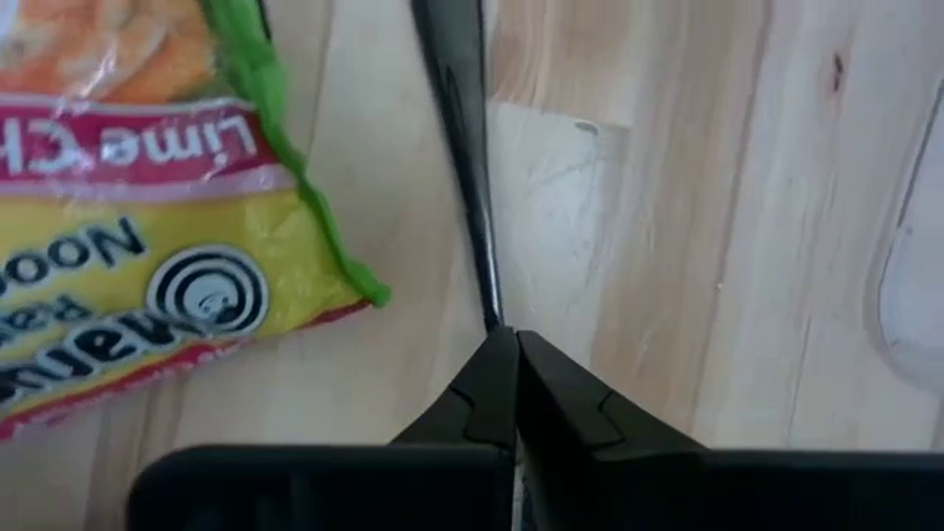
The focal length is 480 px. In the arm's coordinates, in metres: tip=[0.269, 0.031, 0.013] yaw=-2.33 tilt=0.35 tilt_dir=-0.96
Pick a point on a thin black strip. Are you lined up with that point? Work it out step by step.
Thin black strip: pixel (490, 301)
Going straight down, the gripper lands at: (501, 330)
Gap right in the image ~ -0.003 m
Gap up in the image ~ 0.009 m
Image right, in the arm's axes = (cos(yaw), sin(yaw)) = (cos(-2.33), sin(-2.33)) = (-0.688, -0.725)
Image up, in the arm's axes = (-sin(yaw), cos(yaw)) = (0.725, -0.688)
Move = gap right * image right + gap up * image up = -0.003 * (-0.688, -0.725) + 0.009 * (0.725, -0.688) = (0.009, -0.004) m
Target = tip + move = (0.269, 0.031) + (0.009, -0.004) = (0.278, 0.027) m
Distance to move = sqrt(0.009**2 + (-0.004)**2) = 0.010 m
Lined up (within 0.02 m)? 0.010 < 0.02, so yes
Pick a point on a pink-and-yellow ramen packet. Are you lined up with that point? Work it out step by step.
Pink-and-yellow ramen packet: pixel (133, 221)
Going straight down, the gripper lands at: (501, 330)
Gap right in the image ~ -0.079 m
Gap up in the image ~ 0.028 m
Image right, in the arm's axes = (cos(yaw), sin(yaw)) = (cos(-2.33), sin(-2.33)) = (-0.688, -0.725)
Image up, in the arm's axes = (-sin(yaw), cos(yaw)) = (0.725, -0.688)
Move = gap right * image right + gap up * image up = -0.079 * (-0.688, -0.725) + 0.028 * (0.725, -0.688) = (0.075, 0.038) m
Target = tip + move = (0.269, 0.031) + (0.075, 0.038) = (0.344, 0.069) m
Distance to move = sqrt(0.075**2 + 0.038**2) = 0.084 m
Lined up (within 0.02 m)? 0.084 >= 0.02, so no
